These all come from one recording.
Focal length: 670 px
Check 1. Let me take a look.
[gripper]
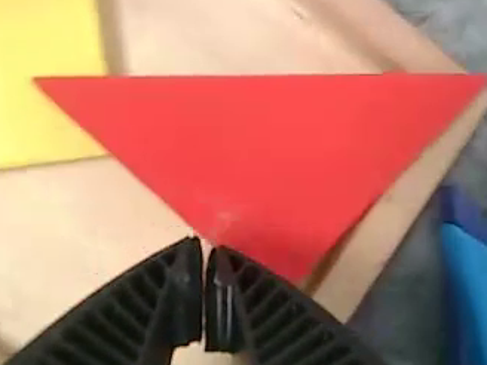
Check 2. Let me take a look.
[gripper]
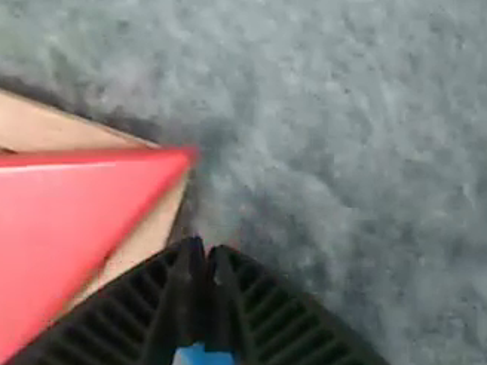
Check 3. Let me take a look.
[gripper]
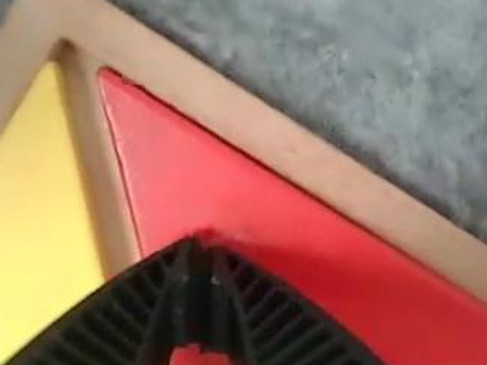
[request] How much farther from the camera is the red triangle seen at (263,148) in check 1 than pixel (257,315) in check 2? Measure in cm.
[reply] 3.7 cm
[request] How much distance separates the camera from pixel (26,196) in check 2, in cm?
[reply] around 13.0 cm
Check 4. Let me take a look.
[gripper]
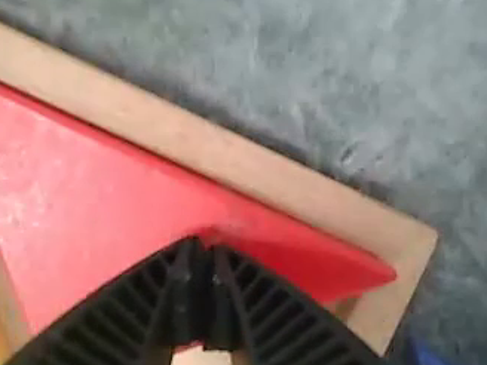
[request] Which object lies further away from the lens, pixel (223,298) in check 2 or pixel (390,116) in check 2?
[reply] pixel (390,116) in check 2
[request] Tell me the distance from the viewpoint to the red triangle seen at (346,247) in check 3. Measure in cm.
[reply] around 12.6 cm
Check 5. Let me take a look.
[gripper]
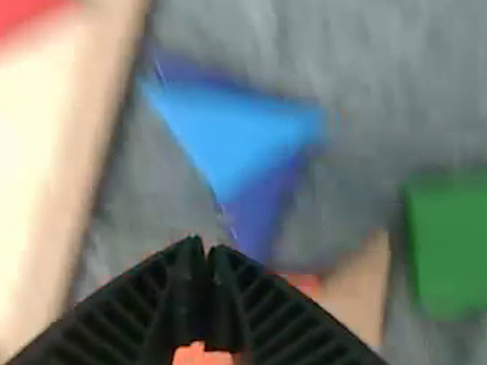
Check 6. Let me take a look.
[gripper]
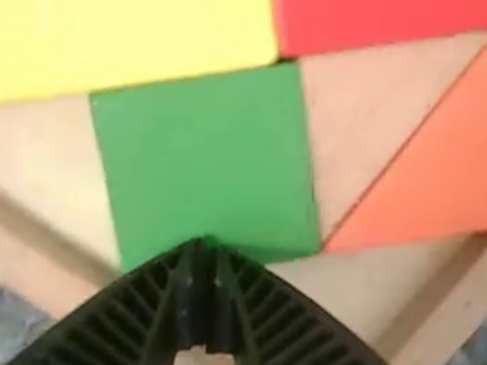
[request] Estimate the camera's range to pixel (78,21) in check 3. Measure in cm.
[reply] around 11.9 cm
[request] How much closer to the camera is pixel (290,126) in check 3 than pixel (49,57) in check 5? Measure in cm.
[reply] 4.8 cm
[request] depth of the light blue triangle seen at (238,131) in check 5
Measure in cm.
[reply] around 17.3 cm
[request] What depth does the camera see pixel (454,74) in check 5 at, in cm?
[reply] around 18.6 cm
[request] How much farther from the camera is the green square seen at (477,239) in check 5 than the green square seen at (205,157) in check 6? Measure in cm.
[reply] 6.6 cm
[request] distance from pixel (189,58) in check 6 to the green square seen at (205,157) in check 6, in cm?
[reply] around 1.7 cm
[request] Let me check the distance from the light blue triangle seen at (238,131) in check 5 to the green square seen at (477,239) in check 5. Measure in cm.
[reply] around 7.2 cm
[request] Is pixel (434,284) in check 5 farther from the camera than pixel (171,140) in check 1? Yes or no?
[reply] yes
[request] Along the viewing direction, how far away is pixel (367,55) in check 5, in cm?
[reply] around 18.4 cm
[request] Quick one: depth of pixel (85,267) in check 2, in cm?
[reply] around 13.3 cm
